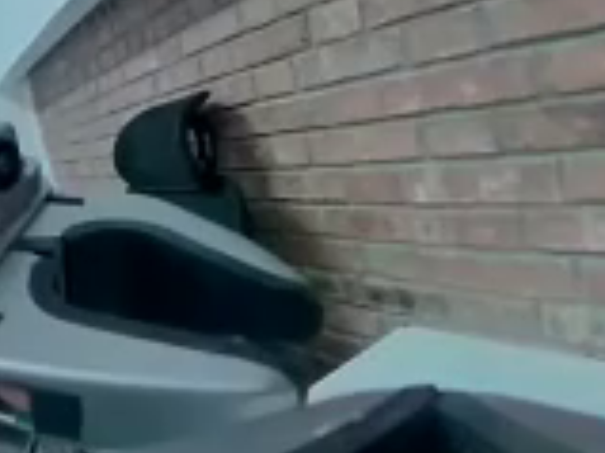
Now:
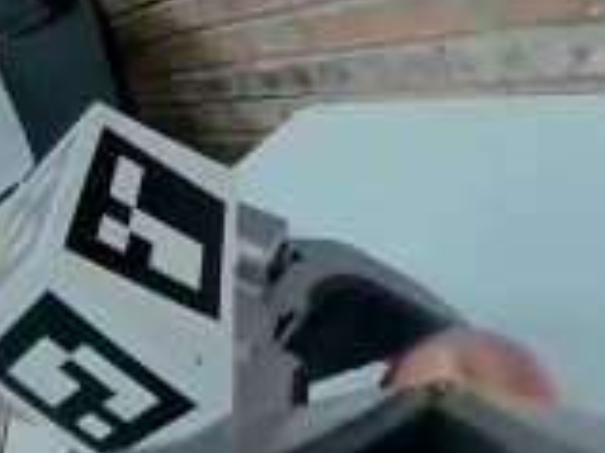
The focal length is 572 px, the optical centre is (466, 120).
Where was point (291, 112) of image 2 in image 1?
[389, 326]
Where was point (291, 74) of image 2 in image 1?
[397, 295]
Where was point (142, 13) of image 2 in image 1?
[272, 206]
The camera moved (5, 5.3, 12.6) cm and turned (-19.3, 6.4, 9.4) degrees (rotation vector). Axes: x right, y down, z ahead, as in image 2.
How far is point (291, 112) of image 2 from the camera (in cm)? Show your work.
In image 1: (389, 326)
Lens distortion: too large to triangulate
Estimated depth ≈ 74.5 cm
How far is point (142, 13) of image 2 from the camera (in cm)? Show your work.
In image 1: (272, 206)
Lens distortion: too large to triangulate
Estimated depth ≈ 79.0 cm
